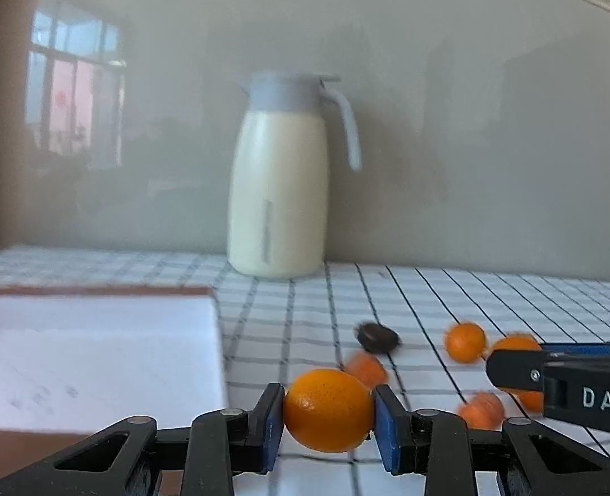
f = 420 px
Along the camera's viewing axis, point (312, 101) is 0.517 m out.
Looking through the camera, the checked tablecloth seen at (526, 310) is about 0.491 m away.
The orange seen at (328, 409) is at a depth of 0.130 m.
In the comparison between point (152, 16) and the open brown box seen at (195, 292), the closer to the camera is the open brown box seen at (195, 292).
